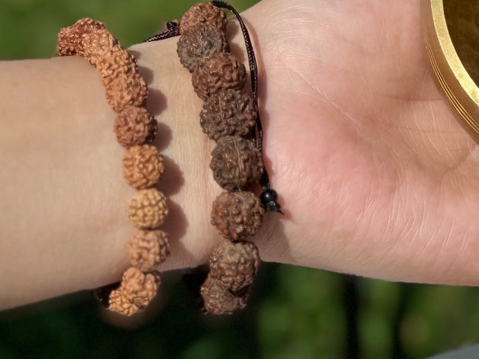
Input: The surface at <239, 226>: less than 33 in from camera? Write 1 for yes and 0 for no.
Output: 1
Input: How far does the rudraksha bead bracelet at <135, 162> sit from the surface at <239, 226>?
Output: 1.2 in
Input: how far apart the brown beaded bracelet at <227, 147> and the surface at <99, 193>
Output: 1.4 in
